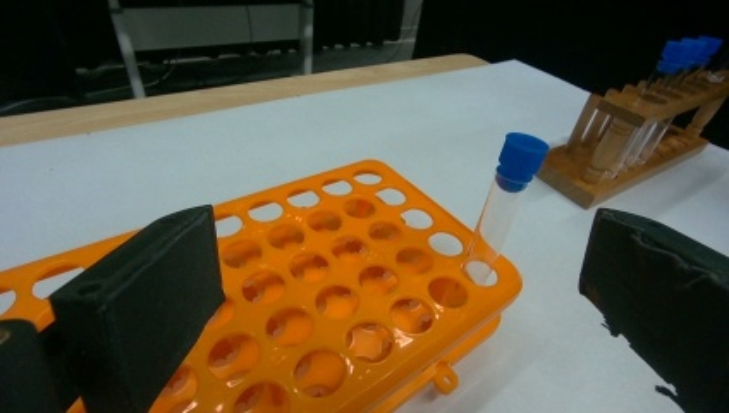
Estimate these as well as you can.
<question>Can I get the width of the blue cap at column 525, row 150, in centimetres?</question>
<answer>1.4</answer>
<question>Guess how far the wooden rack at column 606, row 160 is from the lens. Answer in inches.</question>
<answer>12.0</answer>
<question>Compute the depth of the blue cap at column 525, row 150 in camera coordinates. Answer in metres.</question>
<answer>0.137</answer>
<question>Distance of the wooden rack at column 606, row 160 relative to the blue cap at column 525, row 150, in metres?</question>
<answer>0.220</answer>
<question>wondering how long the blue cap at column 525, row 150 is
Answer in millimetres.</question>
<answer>22</answer>
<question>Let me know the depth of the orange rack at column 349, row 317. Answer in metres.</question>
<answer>0.153</answer>
